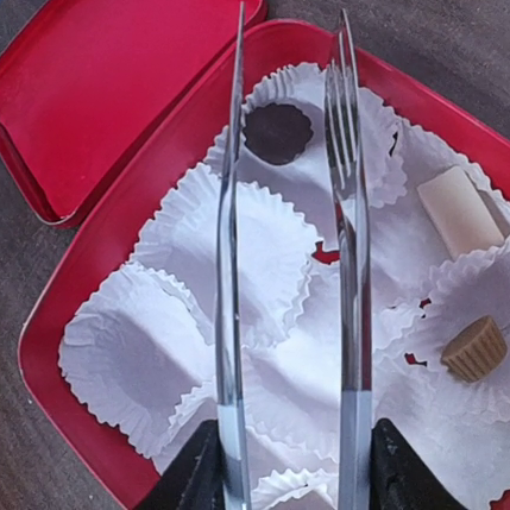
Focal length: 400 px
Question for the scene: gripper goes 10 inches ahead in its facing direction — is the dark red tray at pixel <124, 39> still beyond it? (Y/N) N
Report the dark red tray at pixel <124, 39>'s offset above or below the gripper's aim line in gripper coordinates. 4.1 inches up
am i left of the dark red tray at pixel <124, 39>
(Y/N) N
